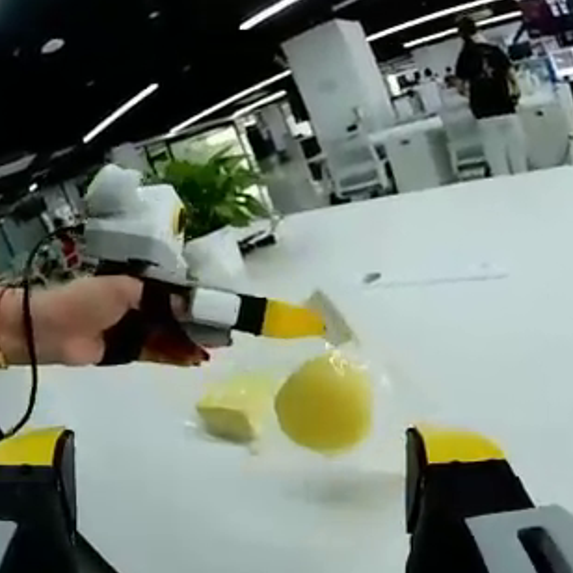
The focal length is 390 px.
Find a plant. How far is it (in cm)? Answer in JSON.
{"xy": [213, 188], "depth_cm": 94.2}
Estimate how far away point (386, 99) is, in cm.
540.9
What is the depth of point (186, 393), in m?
0.553
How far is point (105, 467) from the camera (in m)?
0.436
